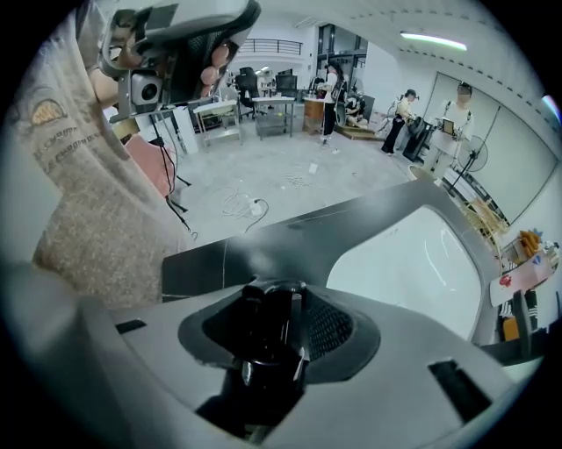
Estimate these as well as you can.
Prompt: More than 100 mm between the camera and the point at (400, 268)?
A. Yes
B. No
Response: A.

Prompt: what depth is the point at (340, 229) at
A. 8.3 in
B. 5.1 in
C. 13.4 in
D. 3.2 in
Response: A.

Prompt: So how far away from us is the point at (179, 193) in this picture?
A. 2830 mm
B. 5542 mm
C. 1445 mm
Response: C.

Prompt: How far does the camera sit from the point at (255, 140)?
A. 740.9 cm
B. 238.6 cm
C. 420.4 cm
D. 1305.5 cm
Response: B.

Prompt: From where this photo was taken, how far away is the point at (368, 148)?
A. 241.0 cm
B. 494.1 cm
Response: A.

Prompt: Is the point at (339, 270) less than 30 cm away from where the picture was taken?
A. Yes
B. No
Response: A.

